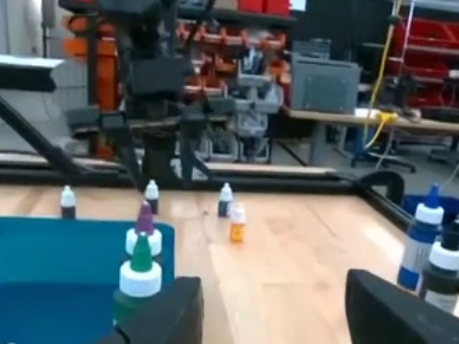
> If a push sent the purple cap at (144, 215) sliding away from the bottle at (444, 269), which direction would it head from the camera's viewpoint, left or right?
left
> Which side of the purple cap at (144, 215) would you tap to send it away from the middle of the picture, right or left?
right
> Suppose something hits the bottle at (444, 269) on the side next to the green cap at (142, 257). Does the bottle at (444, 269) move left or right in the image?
right
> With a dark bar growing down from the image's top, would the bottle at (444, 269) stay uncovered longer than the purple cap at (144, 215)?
yes
